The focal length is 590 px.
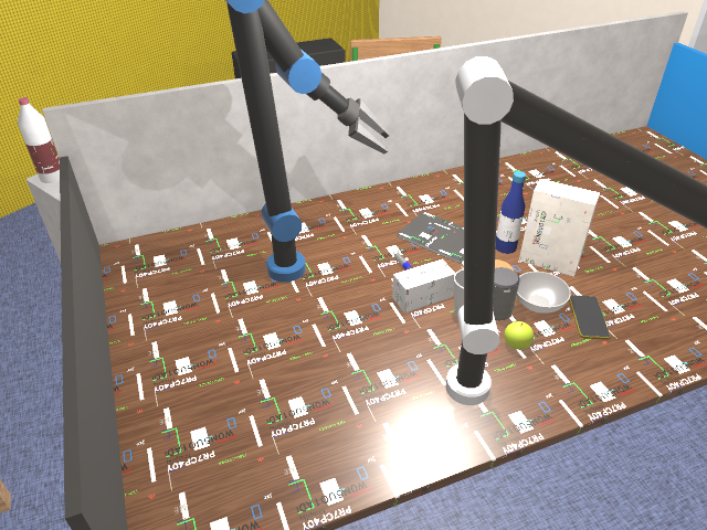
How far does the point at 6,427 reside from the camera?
2.08 m

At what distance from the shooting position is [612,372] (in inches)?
50.35

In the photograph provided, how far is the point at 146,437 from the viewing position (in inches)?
45.69

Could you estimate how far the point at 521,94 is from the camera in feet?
2.67

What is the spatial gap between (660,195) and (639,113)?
150.3cm

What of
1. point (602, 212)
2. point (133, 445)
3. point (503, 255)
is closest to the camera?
point (133, 445)

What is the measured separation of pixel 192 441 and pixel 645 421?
1.64 meters

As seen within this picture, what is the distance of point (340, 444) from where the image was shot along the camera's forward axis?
3.757 feet

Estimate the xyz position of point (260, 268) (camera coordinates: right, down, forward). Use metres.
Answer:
(-0.248, 0.010, 1.566)

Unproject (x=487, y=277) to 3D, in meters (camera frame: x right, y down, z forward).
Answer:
(0.233, 0.022, 1.022)

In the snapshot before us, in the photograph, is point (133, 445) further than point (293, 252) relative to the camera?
No

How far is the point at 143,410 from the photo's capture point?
1.21 meters

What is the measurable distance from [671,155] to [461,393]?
1.36 m

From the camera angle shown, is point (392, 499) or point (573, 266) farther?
point (573, 266)

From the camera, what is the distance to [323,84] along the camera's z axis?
130.9 cm

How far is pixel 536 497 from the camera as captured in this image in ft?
6.09

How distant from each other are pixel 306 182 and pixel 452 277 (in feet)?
1.96

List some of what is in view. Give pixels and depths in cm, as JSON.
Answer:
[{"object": "bowl", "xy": [542, 292], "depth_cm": 147.5}, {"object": "book", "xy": [435, 235], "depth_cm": 165.5}, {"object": "phone", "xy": [589, 317], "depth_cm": 140.0}, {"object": "box", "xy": [423, 285], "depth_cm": 139.9}]
